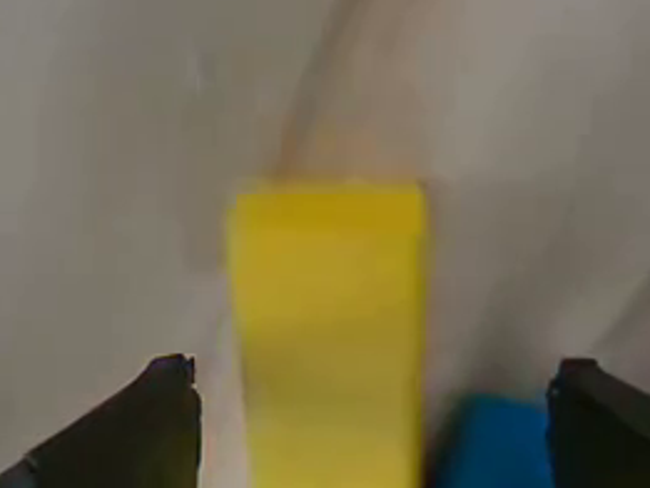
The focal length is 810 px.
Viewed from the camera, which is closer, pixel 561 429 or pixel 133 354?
pixel 561 429

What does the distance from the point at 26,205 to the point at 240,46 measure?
0.132ft

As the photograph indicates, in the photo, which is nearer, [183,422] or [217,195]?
[183,422]

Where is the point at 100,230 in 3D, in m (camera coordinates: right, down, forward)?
(-0.033, -0.002, 0.119)

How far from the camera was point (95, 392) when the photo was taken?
134mm

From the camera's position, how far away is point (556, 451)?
0.102m

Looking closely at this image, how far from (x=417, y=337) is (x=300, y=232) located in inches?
0.85

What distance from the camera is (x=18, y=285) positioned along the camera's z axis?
124 millimetres

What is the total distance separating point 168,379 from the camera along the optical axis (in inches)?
3.81

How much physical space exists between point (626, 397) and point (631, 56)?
0.043 metres

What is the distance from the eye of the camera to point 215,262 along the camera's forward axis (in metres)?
0.121

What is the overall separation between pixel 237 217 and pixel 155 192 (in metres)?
0.018

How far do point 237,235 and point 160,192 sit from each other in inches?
0.77

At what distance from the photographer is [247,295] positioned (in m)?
0.104

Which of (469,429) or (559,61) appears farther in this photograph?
(469,429)

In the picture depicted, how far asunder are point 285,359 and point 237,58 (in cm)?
4.0

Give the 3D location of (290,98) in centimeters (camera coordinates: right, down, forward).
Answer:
(-0.5, -1.9, 10.8)

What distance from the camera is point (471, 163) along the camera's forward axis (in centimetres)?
11.2

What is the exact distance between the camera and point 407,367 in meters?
0.109

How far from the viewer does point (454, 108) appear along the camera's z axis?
108 mm

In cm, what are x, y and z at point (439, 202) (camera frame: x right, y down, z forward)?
(1.6, -0.6, 11.5)
